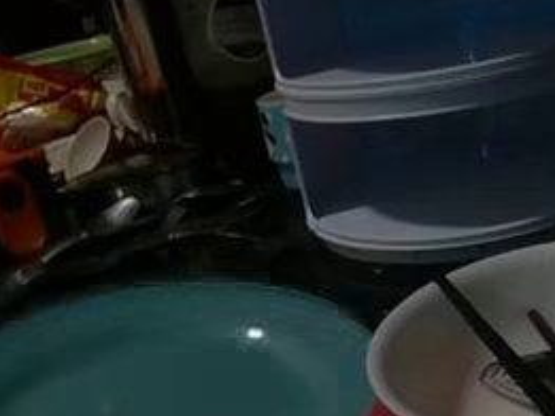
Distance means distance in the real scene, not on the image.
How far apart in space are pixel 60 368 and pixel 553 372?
28.0 centimetres

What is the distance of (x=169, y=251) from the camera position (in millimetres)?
673

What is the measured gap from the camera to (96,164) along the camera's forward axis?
2.989 ft

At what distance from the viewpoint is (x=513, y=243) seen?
510mm

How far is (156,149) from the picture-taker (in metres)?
0.856

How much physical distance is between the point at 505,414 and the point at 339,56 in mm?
308

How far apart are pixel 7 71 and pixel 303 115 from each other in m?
0.674

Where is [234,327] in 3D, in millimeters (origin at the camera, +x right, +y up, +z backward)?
(-22, -64, -467)

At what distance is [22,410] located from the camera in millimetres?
441

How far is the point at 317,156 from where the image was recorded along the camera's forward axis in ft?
1.980

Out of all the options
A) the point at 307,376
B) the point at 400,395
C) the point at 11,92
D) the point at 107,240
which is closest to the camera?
the point at 400,395

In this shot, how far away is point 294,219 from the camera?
2.236 ft

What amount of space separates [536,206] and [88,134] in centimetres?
57.0

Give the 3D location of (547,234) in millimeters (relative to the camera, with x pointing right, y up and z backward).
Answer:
(164, -15, -511)

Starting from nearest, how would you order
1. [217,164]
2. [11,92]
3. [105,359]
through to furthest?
[105,359]
[217,164]
[11,92]

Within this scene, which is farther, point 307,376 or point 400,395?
point 307,376

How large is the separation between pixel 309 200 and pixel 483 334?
13.06 inches

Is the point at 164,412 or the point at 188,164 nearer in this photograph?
the point at 164,412

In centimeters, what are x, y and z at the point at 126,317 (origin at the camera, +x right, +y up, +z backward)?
(-8.3, -6.1, -49.2)

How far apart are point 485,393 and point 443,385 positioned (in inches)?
0.70

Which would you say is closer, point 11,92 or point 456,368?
point 456,368

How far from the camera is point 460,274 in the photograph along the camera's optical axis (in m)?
0.354

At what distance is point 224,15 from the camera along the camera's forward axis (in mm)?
806
